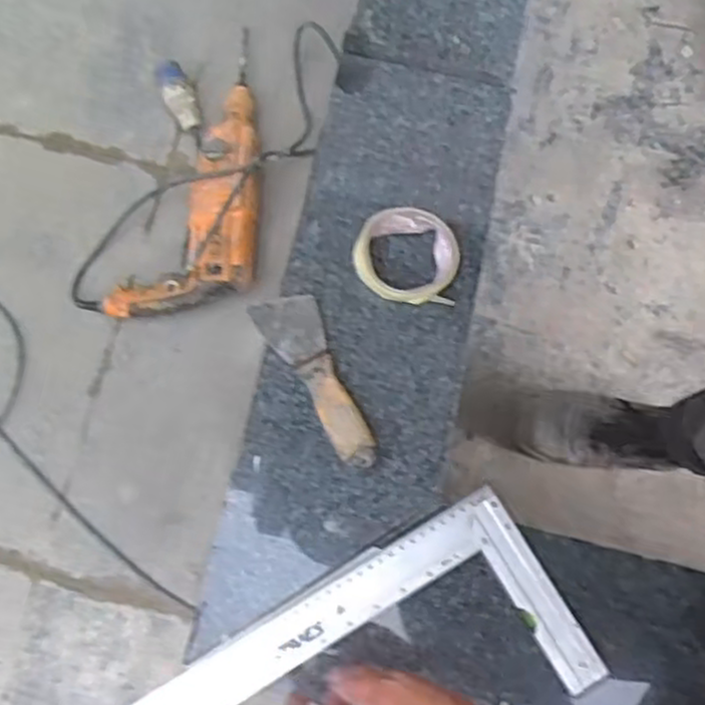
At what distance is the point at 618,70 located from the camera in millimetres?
1517

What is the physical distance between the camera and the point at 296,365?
693 millimetres

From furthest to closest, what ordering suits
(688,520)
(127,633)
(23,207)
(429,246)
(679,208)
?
1. (679,208)
2. (688,520)
3. (23,207)
4. (127,633)
5. (429,246)

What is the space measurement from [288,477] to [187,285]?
18.55 inches

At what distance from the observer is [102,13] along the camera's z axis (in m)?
1.252

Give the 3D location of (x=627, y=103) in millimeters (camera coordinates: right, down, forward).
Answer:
(514, -471, 1495)

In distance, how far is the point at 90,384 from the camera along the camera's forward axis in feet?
3.618

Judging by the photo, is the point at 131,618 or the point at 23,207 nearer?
the point at 131,618

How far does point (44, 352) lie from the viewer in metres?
1.116

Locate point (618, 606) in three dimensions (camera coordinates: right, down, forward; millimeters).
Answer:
(213, 204, 673)

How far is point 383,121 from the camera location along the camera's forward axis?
765 mm

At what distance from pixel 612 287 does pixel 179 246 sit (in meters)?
0.752

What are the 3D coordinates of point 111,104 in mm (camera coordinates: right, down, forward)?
(-391, -403, 1221)

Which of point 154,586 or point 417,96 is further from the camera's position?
point 154,586

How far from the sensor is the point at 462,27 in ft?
2.619

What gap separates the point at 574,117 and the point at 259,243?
69.7 centimetres

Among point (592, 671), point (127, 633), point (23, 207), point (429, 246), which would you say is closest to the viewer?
point (592, 671)

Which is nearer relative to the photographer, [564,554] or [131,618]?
[564,554]

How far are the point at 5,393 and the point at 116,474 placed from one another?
20.2 centimetres

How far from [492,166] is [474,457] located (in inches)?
24.80

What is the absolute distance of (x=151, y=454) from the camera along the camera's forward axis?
1100 millimetres

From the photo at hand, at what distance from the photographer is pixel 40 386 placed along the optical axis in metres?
1.105

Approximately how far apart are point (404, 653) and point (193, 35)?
3.317 ft
